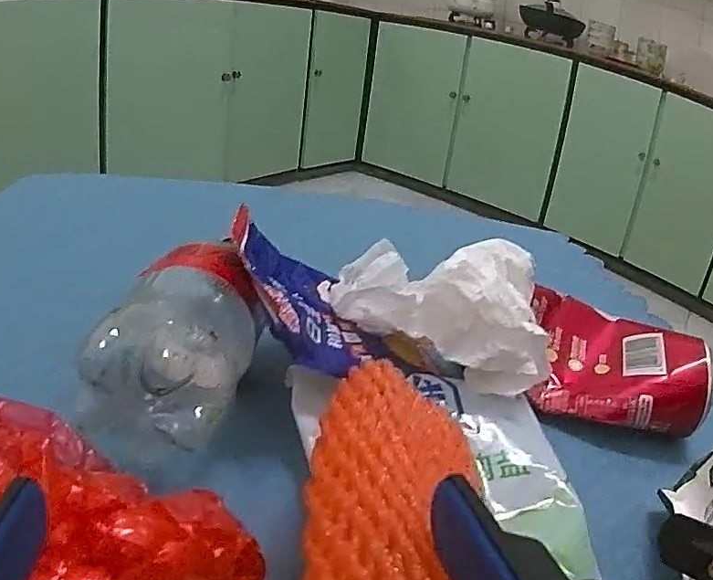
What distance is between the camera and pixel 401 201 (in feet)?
7.732

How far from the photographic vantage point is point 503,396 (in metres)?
0.250

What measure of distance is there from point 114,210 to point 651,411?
409 millimetres

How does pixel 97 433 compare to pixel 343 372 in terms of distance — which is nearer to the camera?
pixel 97 433

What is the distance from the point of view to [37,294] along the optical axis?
296 millimetres

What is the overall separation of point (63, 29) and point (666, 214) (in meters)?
2.102

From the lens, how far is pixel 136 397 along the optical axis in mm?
176

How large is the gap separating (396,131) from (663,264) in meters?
1.291

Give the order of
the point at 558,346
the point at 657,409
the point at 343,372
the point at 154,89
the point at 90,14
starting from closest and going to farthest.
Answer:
the point at 343,372, the point at 657,409, the point at 558,346, the point at 90,14, the point at 154,89

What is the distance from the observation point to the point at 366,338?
0.258 m

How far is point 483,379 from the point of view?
243 mm

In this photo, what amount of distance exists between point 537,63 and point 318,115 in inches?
37.04

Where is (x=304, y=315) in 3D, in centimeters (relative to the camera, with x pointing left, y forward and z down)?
(2.1, 22.9, 1.0)

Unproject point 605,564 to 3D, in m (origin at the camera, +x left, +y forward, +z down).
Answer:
(-0.107, 0.193, 0.106)

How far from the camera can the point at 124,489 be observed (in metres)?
0.155

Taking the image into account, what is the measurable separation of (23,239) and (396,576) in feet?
1.202

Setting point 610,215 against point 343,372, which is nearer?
point 343,372

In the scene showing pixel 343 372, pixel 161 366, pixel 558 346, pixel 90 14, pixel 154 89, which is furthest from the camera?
pixel 154 89

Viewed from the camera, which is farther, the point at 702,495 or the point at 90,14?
the point at 90,14

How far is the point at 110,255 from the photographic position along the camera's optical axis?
35.2 cm

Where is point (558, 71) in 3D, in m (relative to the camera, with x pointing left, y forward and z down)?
(-0.819, 1.996, -0.852)

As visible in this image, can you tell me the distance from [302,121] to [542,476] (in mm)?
2165

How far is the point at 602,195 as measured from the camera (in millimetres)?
2040
